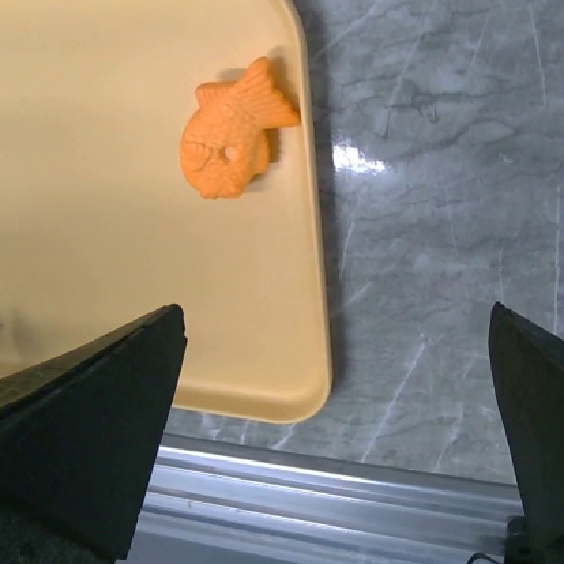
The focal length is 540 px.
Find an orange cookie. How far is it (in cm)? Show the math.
Pixel: (225, 145)
Endpoints: (180, 162), (287, 103)
Apparent size = √((287 − 180)² + (162 − 103)²) = 122 px
Actual size ≈ 5.1 cm
Distance = focal length × actual size / apparent size = 540 × 5.1 / 122 = 22.6 cm
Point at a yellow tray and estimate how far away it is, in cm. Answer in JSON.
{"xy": [52, 76], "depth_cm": 23.9}
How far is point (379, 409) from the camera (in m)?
0.282
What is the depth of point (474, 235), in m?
0.226
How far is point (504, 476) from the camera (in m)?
0.282
